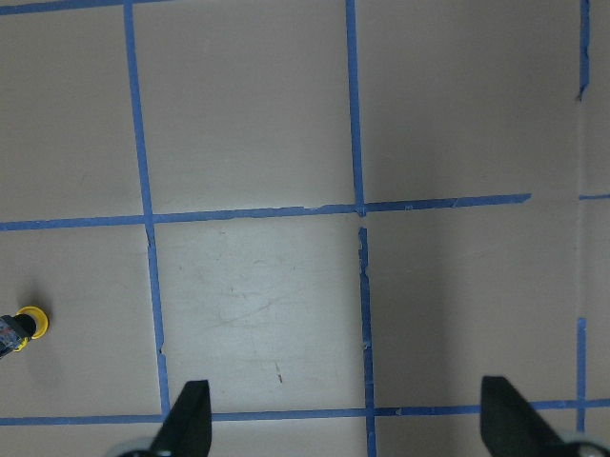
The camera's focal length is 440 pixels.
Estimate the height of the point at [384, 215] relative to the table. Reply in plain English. It's 0.000m up.
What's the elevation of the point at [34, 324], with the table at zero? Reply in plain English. It's 0.019m up.
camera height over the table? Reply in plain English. The camera is at 0.494m.
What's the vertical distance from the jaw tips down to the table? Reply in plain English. The drop is 0.340m.
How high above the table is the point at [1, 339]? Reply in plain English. It's 0.073m up.
